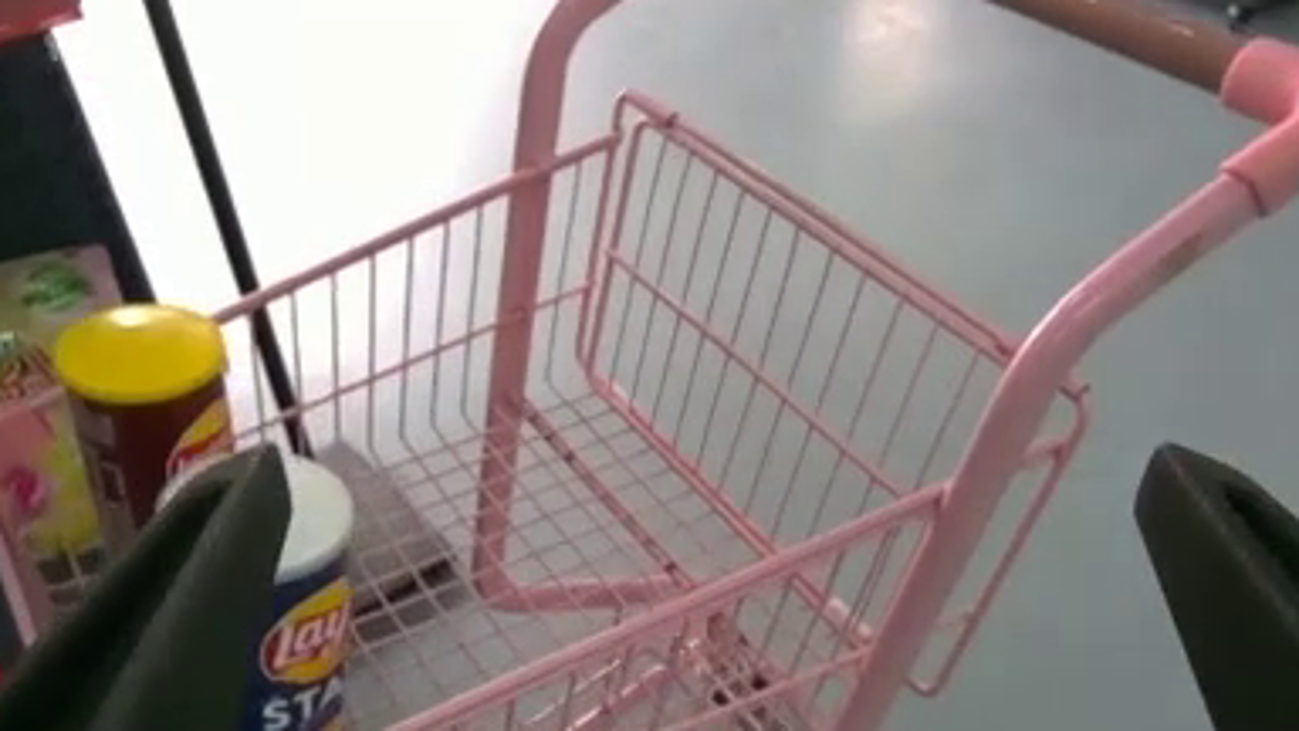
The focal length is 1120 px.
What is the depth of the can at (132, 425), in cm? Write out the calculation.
Real size ≈ 6.2 cm
Opposite edges: (78, 441), (225, 400)
Size in pixels = √((225 − 78)² + (441 − 400)²) = 153 px
Distance = focal length × real size / size in pixels = 1120 × 6.2 / 153 = 45.4 cm
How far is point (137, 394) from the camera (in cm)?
45.8
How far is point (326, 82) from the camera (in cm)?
239.2
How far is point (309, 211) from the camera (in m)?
2.087
